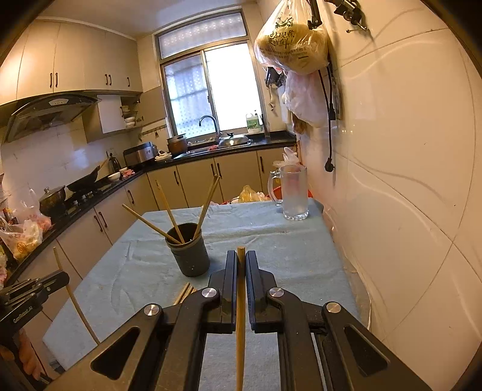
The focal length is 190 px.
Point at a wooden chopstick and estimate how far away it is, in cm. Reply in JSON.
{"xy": [161, 232], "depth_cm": 36.0}
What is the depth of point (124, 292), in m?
0.36
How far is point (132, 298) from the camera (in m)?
0.34
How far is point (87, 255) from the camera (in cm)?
90.2
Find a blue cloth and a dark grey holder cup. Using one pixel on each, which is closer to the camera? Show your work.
Blue cloth: at (139, 272), depth ≈ 42.4 cm
Dark grey holder cup: at (191, 257), depth ≈ 37.2 cm
Depths: 37.2 < 42.4
Answer: dark grey holder cup
